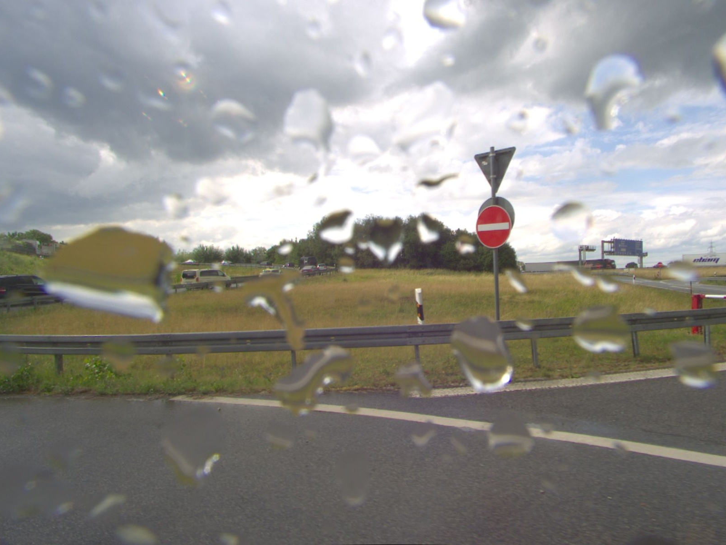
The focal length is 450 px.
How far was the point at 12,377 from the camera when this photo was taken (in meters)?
7.14

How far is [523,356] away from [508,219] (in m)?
2.39

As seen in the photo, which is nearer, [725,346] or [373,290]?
[725,346]

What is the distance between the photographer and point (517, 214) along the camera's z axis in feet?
25.5

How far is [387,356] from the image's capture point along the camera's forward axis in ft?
31.3

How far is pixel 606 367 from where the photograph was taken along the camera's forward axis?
693 cm

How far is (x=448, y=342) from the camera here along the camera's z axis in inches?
274

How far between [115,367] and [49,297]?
21770 millimetres

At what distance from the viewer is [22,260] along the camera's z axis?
230 ft

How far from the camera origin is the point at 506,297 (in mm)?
28732

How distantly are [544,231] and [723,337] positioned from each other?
5629 mm

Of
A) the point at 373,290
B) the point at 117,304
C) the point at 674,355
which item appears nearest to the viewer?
the point at 674,355

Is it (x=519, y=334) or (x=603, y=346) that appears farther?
(x=603, y=346)

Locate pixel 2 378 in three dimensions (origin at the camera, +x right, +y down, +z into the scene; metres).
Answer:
(-5.40, 1.53, 7.03)

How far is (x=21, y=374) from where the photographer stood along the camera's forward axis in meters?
7.19

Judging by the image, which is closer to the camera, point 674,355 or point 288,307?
point 674,355

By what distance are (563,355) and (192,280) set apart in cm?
3743

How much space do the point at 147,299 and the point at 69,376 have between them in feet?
83.5

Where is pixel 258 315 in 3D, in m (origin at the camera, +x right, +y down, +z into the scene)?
(-5.76, 2.33, 25.17)

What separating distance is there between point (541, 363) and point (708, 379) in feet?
7.70

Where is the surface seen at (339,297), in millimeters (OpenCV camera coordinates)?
(-1659, 1735, 32522)

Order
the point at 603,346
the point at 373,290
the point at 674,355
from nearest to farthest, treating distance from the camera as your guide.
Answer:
the point at 674,355
the point at 603,346
the point at 373,290

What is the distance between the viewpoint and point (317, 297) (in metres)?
33.1
